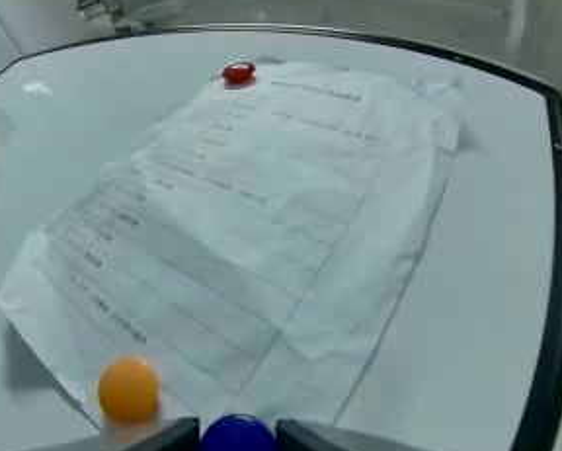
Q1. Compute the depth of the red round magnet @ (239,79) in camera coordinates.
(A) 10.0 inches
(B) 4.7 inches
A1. (A) 10.0 inches

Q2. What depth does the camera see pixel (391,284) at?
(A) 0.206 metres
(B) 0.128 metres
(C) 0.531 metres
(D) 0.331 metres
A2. (B) 0.128 metres

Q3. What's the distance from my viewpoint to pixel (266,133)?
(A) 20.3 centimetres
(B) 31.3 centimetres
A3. (A) 20.3 centimetres

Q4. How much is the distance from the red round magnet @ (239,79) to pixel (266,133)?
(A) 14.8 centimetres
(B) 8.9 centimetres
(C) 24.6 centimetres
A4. (B) 8.9 centimetres

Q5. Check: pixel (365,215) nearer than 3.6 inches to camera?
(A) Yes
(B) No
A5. (B) No

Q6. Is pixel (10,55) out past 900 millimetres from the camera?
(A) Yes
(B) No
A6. (A) Yes

